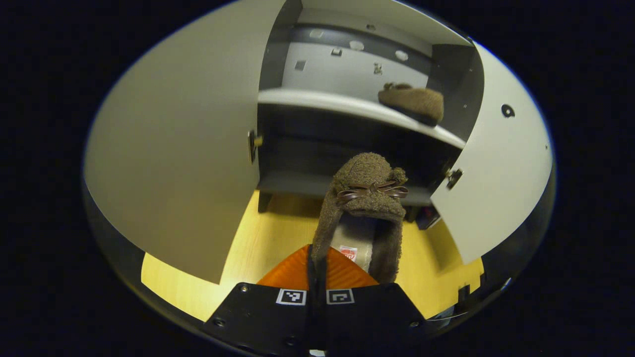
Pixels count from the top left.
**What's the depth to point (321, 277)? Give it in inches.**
3.3 inches

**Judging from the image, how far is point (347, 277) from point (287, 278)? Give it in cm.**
3.9 centimetres

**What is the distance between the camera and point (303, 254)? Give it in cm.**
12.0 centimetres

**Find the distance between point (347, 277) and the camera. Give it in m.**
0.085 metres

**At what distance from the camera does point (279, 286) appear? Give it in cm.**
7.2 centimetres

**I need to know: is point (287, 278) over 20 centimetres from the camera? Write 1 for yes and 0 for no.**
0

